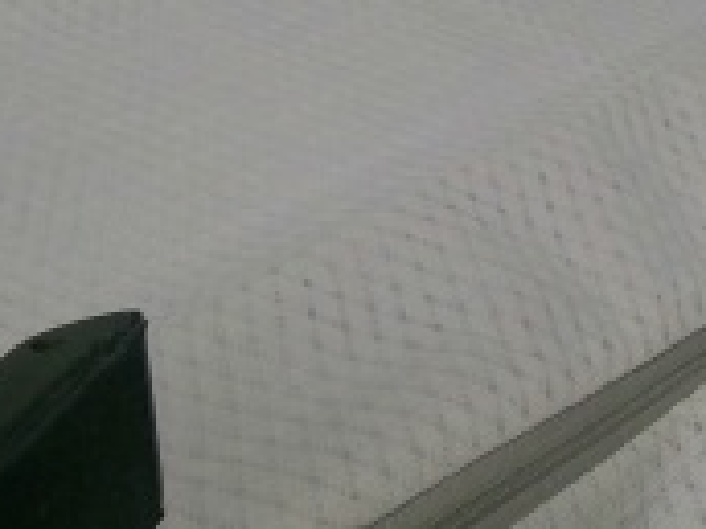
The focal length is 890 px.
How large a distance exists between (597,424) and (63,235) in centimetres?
12.9

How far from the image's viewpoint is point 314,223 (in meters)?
0.218

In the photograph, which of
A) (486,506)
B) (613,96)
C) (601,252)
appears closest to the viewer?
(486,506)

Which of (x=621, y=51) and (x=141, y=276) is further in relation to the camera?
(x=621, y=51)

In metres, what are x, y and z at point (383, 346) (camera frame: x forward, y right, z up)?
(0.178, 0.007, -0.016)

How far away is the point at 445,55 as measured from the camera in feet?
0.888

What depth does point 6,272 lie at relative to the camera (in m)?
0.208

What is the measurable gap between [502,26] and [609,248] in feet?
0.350

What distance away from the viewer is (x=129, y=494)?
8.9cm

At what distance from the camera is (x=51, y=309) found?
0.200 metres

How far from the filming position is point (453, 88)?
0.258 m

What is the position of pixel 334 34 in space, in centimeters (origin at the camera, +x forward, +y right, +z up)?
(27.7, -0.5, 7.0)

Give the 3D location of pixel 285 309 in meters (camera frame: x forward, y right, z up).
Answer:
(0.186, -0.013, -0.009)

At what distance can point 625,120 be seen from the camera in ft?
0.787

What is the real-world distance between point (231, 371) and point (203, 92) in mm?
107

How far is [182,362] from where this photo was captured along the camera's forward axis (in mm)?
180

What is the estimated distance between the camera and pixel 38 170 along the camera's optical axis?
9.15 inches

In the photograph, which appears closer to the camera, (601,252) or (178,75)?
(601,252)

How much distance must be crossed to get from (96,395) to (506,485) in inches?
3.88

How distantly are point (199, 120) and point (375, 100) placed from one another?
49 millimetres

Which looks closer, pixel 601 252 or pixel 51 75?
pixel 601 252

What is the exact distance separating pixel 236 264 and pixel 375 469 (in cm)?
6.8

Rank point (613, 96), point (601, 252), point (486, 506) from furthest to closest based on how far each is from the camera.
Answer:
point (613, 96), point (601, 252), point (486, 506)
